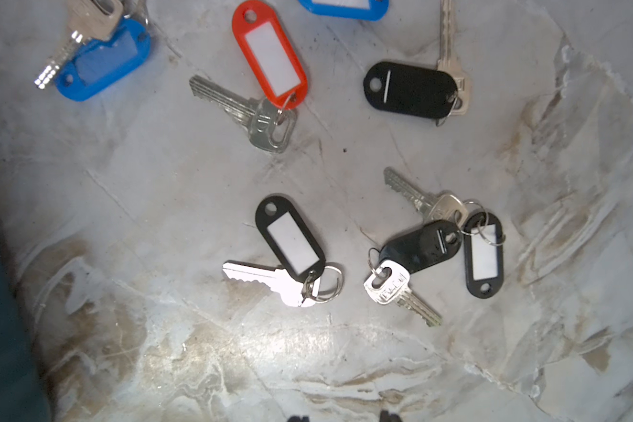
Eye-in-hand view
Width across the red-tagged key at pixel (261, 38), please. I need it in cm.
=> 2.2cm
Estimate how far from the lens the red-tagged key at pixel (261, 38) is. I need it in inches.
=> 6.0in
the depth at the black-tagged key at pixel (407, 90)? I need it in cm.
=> 16.3cm
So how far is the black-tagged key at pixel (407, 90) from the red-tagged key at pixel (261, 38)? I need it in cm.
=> 7.4cm
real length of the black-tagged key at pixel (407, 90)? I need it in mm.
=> 48mm
